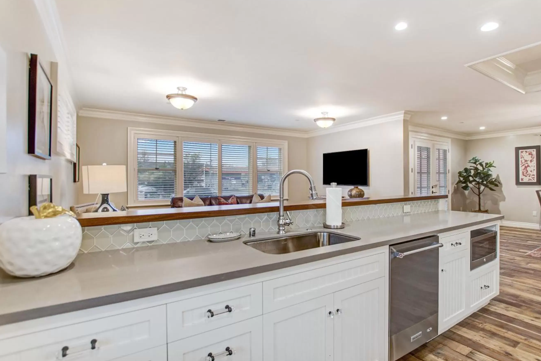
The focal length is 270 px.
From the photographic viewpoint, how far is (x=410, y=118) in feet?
17.8

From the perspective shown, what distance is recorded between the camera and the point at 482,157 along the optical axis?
7.27 metres

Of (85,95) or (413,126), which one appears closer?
(85,95)

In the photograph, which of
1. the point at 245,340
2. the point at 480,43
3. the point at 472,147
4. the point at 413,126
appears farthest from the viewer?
the point at 472,147

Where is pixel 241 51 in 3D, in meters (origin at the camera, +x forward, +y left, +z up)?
(2.61, 0.27, 1.21)

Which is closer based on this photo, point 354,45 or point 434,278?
point 434,278

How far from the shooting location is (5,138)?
3.46ft

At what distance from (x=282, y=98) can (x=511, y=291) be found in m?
3.72

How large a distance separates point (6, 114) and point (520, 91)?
5.20 meters

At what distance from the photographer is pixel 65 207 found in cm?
308

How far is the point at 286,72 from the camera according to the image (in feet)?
10.2

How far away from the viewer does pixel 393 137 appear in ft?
17.0

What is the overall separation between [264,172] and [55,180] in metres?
4.74

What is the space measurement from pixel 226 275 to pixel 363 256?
2.87 feet

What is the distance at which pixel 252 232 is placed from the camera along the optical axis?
1.82 m

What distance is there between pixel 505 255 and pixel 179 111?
6.06 meters

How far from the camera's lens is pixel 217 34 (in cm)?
231

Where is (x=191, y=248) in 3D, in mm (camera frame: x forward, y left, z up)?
(1510, 434, -377)

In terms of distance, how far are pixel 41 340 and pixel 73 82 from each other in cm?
356

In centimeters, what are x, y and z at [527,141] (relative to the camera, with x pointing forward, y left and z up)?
(650, -613, 92)

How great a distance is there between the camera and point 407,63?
9.33 feet

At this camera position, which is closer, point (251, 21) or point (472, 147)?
point (251, 21)

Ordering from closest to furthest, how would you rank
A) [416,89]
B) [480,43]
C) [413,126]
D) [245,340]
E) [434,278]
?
[245,340]
[434,278]
[480,43]
[416,89]
[413,126]
